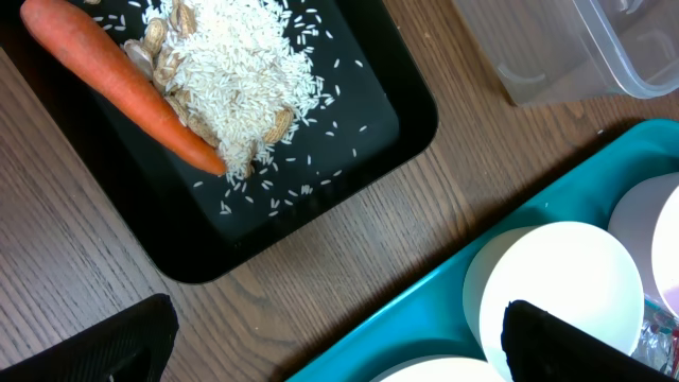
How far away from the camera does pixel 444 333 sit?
0.26 m

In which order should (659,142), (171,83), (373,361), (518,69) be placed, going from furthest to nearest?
(659,142)
(373,361)
(518,69)
(171,83)

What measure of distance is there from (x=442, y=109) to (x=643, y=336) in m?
0.21

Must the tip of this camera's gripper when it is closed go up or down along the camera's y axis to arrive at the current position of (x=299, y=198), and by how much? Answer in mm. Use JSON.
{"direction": "up", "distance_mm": 29}

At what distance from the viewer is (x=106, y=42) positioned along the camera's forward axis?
192 mm

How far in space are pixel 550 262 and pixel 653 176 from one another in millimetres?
125

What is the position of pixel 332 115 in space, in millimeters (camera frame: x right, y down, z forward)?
(-6, -52, 235)

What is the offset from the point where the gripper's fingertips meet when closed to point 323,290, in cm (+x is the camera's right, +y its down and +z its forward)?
(-1.2, 3.6, 15.0)

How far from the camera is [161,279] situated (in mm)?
228

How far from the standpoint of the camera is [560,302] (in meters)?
0.26

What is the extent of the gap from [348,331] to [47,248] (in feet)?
0.67

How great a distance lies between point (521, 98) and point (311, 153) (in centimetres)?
15.5

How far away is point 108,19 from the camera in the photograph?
208 mm

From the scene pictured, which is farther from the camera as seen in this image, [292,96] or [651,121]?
[651,121]

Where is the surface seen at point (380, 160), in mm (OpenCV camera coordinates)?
(27, -22, 239)

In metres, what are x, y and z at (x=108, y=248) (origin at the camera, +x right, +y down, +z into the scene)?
(-0.150, 0.037, 0.221)

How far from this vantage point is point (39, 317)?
0.712ft

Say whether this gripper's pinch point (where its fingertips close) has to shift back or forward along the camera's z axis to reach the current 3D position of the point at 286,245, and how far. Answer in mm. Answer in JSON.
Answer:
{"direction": "forward", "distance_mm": 144}

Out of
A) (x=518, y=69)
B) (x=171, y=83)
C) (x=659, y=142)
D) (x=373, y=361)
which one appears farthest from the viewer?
(x=659, y=142)

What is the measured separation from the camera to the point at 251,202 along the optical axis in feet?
0.76

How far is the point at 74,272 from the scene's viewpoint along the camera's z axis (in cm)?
21.9

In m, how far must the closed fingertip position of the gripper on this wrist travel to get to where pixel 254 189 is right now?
0.15

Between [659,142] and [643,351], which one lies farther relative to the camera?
[659,142]

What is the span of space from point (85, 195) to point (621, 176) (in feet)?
1.28

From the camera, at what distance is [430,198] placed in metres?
0.25

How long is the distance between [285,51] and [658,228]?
275 mm
